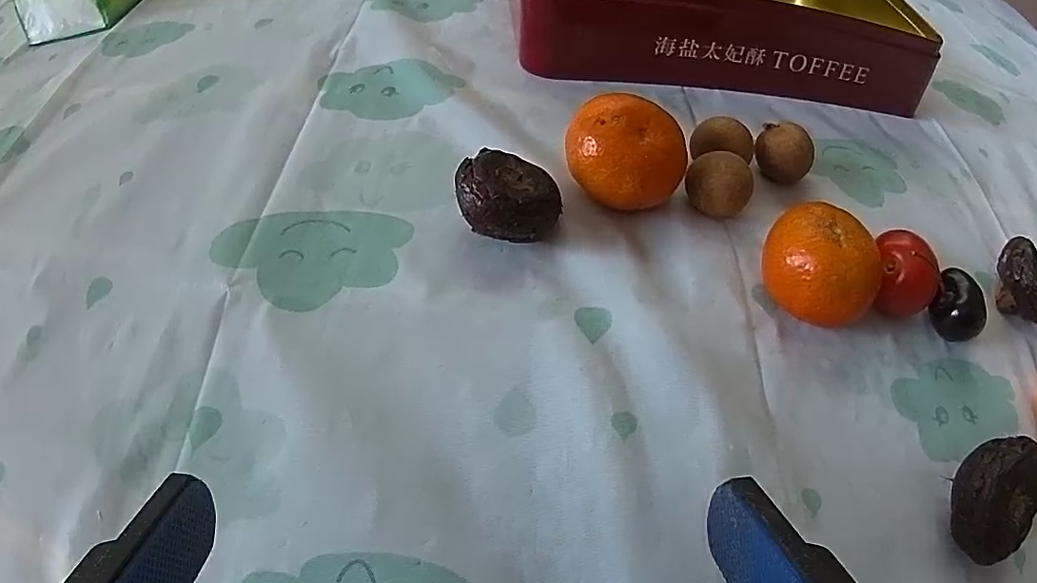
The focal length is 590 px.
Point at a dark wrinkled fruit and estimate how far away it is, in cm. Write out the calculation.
Location: (506, 198)
Opposite edges: (455, 184), (561, 210)
Apparent size = sqrt((561 - 455)^2 + (210 - 184)^2) = 109 px
Actual size: about 3.5 cm
Depth = focal length * actual size / apparent size = 590 * 3.5 / 109 = 18.9 cm
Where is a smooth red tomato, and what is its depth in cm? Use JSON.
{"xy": [909, 284], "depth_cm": 15.4}
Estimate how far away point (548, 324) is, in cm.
17.2
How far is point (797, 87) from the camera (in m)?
0.24
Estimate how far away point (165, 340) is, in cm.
17.2
